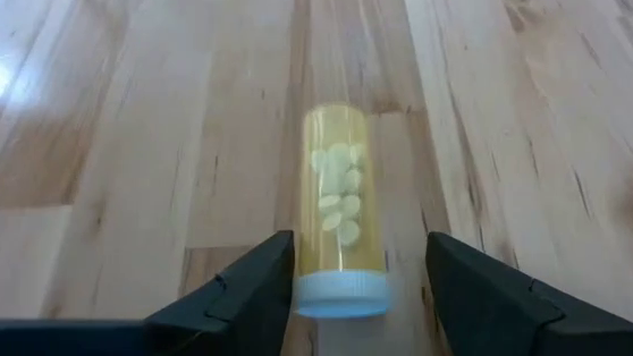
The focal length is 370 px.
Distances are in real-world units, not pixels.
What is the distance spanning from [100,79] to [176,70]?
0.110ft

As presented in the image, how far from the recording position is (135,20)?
18.0cm

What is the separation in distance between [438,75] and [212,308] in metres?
0.124

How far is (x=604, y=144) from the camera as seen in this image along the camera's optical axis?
0.123 metres

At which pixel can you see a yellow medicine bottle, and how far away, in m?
(339,223), 0.100 m

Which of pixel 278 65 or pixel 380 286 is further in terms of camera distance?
pixel 278 65

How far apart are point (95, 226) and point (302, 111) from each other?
3.29 inches

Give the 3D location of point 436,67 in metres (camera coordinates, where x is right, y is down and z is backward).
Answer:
(0.049, -0.045, -0.147)

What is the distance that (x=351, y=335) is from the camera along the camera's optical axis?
0.104 metres

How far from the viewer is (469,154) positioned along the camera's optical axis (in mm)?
127

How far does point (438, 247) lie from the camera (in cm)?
9.4

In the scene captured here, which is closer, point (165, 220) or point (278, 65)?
point (165, 220)

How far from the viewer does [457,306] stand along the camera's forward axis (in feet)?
0.275

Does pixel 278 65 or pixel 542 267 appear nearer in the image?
pixel 542 267

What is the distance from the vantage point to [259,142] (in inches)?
5.46

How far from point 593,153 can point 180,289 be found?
0.145 m

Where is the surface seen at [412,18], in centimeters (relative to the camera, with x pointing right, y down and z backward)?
(4.3, -7.1, -16.2)

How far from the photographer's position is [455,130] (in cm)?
13.2
